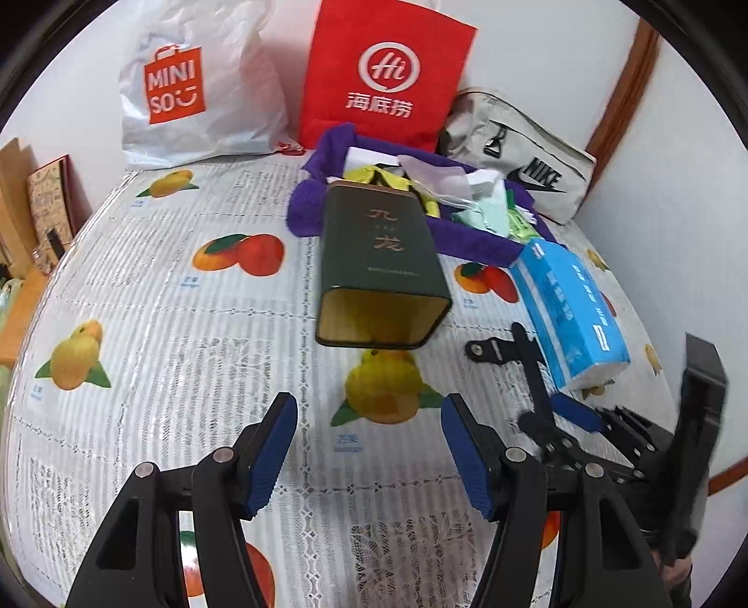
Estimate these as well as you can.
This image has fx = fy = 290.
For the dark green tin, the width is eight centimetres.
